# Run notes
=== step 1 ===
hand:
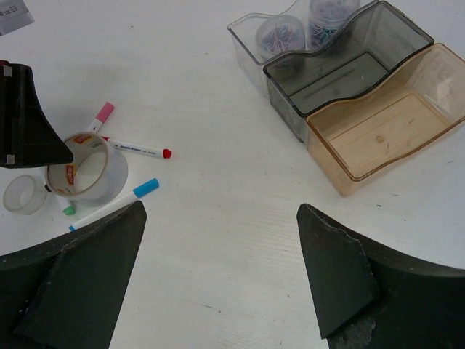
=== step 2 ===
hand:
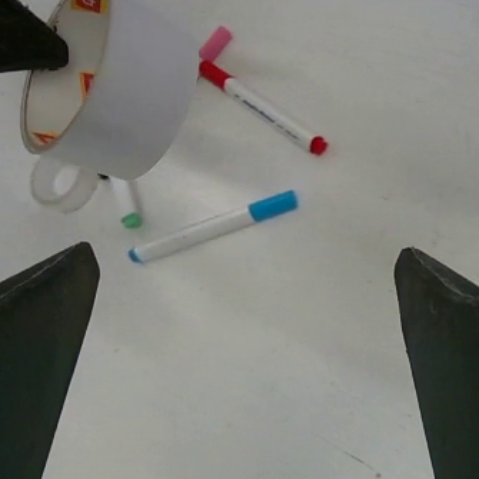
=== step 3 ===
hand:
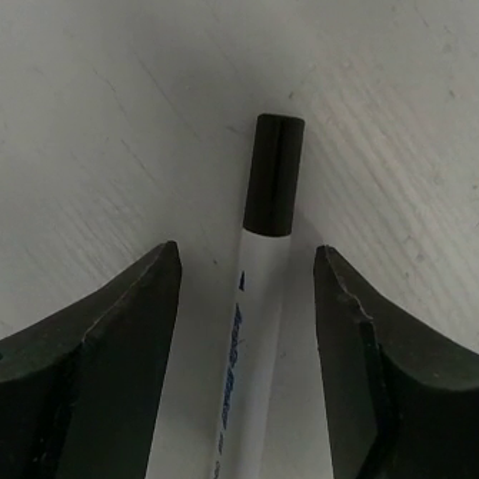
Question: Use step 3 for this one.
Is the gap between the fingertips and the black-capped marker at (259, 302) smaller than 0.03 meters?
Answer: yes

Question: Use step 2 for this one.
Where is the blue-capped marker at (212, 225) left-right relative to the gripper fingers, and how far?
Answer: 0.033 meters to the left

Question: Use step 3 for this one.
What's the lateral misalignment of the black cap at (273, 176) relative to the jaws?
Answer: 0.007 meters to the right

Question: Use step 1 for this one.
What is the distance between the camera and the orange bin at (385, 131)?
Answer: approximately 0.329 meters

